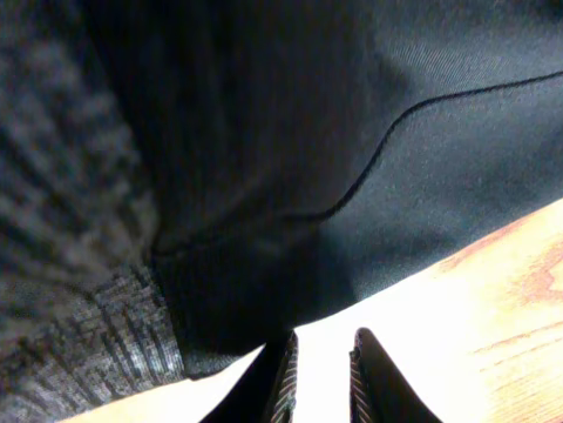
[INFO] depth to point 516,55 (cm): 9.2
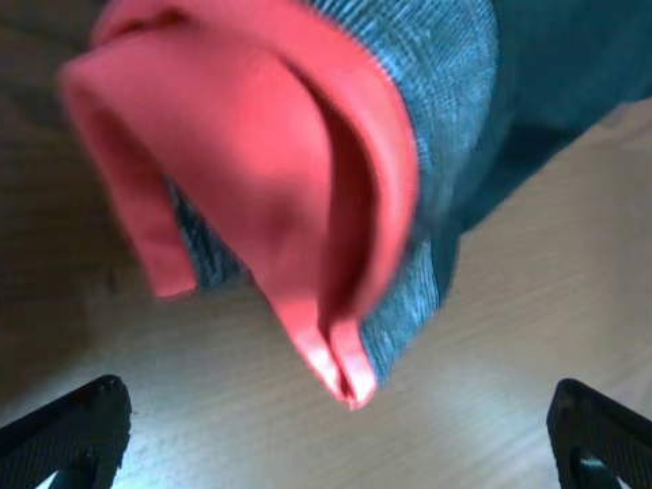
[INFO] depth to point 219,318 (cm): 13.2
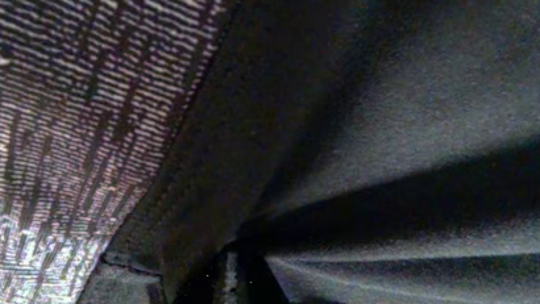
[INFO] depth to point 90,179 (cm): 7.0
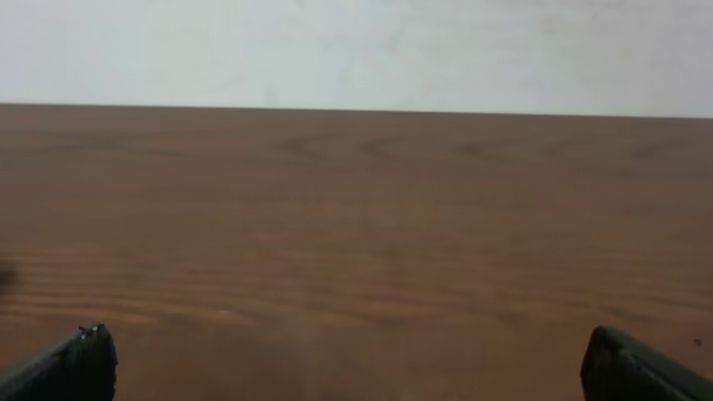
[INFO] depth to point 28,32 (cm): 55.0
